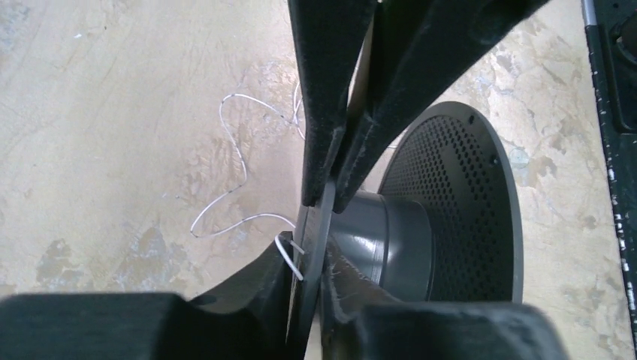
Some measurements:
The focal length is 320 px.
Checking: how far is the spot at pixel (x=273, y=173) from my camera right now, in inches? roughly 12.2in
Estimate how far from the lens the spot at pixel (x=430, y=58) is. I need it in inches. roughly 2.5in
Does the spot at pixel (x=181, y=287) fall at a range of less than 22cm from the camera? no
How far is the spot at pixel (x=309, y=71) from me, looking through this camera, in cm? roughly 6.9cm
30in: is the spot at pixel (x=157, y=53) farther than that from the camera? no
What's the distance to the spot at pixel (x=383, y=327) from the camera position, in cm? roughly 3.2cm
